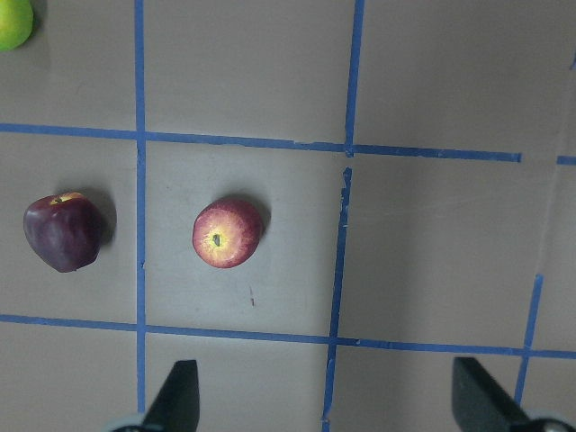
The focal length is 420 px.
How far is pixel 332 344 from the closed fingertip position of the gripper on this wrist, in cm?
31.3

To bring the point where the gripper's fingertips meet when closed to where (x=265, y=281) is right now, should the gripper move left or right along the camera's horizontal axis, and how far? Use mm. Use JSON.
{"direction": "left", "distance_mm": 40}

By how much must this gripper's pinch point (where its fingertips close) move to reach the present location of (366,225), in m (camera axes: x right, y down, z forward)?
(0.064, -0.048, 0.263)

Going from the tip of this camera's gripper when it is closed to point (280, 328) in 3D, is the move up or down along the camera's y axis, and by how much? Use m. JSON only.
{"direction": "down", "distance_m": 0.066}

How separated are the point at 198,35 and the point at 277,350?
13.21 inches

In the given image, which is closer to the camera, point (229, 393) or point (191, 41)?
point (191, 41)

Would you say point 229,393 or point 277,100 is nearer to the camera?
point 277,100

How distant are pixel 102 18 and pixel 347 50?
230 millimetres

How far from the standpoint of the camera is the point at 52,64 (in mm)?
399

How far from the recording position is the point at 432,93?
1.273ft

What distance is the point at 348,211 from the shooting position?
1.382 ft

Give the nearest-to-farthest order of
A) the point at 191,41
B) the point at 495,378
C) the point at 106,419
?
the point at 191,41
the point at 495,378
the point at 106,419

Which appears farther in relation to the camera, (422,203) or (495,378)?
(495,378)

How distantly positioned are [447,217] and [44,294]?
443mm

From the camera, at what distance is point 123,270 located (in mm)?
451

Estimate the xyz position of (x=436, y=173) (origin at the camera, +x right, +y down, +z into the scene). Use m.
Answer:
(0.141, -0.041, 0.407)

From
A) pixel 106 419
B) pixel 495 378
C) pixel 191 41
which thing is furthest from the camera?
pixel 106 419

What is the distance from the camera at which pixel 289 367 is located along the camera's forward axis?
0.470 meters

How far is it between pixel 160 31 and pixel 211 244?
20.3 cm

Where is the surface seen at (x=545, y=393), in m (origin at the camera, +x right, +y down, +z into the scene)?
(0.284, 0.200, 0.463)

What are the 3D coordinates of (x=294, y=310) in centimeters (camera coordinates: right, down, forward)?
(0.3, 10.3, 45.2)

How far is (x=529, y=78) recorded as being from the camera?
38.0 centimetres

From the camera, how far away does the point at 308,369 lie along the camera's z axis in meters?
0.470

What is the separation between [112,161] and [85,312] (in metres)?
0.177

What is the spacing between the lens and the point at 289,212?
425 mm

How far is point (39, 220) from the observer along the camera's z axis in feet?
1.258

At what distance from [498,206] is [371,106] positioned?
0.528 feet
